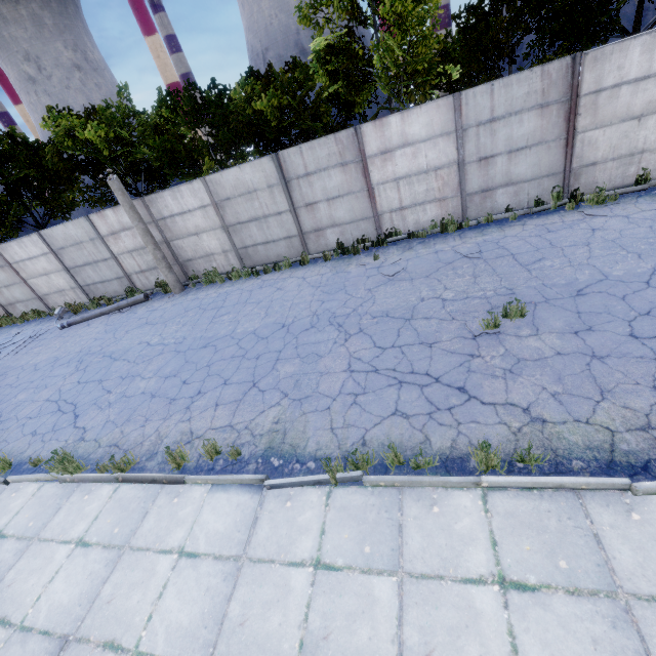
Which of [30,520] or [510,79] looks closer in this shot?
[30,520]

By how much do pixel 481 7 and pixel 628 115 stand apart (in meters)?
7.13

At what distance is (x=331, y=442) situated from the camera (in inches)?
209

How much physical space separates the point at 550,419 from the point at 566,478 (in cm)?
97

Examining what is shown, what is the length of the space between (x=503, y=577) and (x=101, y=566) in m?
5.28

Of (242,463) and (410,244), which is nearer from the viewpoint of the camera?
(242,463)

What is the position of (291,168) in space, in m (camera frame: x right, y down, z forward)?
(-1.26, -5.52, 11.35)

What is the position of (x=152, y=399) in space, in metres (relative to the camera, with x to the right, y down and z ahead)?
(-4.21, 1.71, 7.86)

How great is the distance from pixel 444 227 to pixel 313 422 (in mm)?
8256

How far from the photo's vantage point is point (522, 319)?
6.41 metres

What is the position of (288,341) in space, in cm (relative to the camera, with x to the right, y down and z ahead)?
(-99, 35, 820)

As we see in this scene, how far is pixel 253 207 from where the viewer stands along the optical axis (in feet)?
40.1

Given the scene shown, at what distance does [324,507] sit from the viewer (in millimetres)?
4461

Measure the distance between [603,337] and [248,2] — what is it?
83794 mm

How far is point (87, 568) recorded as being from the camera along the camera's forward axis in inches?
187

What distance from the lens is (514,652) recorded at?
9.51ft

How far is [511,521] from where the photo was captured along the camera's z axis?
3.71 metres

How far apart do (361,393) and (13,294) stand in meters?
20.8

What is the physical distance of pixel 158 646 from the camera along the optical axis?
371 cm

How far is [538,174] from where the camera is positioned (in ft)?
32.9

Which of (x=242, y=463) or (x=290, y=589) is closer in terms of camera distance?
(x=290, y=589)

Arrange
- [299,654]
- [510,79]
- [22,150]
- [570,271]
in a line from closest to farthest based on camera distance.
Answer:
[299,654] → [570,271] → [510,79] → [22,150]

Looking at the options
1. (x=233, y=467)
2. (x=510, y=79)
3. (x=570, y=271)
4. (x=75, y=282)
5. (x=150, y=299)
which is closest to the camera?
(x=233, y=467)
